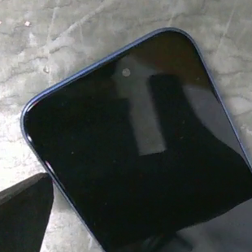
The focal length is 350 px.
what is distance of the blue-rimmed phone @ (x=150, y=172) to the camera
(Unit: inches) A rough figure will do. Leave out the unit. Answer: 6
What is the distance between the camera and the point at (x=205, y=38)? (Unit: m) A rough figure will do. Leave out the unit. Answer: 0.14
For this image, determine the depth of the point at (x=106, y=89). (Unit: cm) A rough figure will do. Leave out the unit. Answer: 14
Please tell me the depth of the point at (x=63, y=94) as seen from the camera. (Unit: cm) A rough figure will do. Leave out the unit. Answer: 14
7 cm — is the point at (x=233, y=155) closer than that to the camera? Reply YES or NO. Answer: NO.
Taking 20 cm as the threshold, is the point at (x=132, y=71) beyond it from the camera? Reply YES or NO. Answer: NO.
